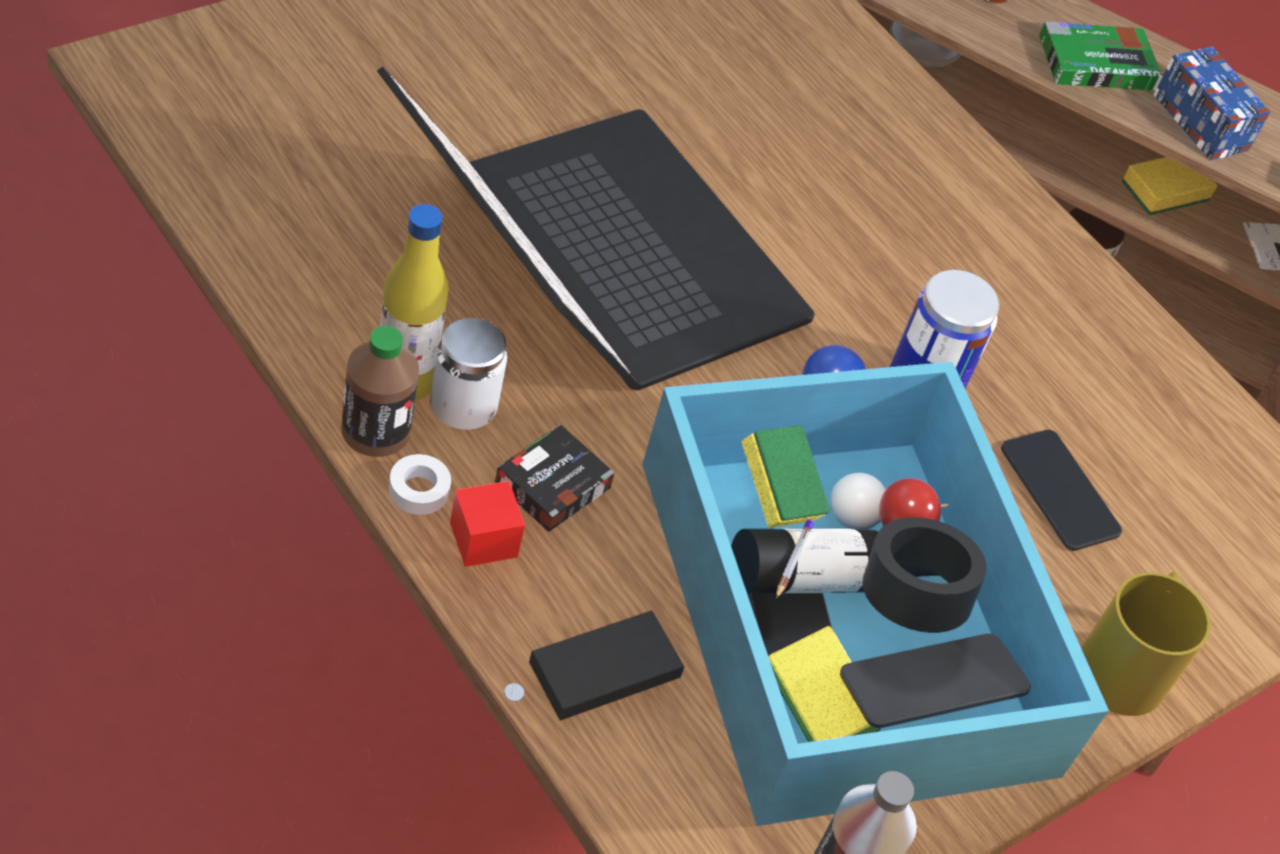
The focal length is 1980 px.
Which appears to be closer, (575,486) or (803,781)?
(803,781)

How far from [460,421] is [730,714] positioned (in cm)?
40.0

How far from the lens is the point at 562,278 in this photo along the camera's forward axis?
82.03 inches

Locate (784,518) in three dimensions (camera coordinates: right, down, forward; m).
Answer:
(0.132, 0.083, 1.804)

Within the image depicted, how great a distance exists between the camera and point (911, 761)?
1706 millimetres

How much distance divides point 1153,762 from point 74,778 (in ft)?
4.777

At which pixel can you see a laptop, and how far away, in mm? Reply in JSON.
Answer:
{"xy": [628, 244], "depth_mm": 2132}

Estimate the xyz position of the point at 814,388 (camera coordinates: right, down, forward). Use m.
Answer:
(0.168, -0.037, 1.912)

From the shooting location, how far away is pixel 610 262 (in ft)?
6.924

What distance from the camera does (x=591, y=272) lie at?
2095mm

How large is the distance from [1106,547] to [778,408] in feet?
1.221

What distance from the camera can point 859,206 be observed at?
2.251m

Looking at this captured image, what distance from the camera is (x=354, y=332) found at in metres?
2.003

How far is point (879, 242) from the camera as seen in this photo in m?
2.220

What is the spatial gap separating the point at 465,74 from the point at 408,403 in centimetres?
55.7

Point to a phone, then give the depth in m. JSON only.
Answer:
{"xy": [1061, 490], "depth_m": 2.026}

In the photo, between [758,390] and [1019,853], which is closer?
[758,390]

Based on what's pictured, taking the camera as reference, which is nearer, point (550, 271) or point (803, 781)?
point (803, 781)

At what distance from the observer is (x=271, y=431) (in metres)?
2.904
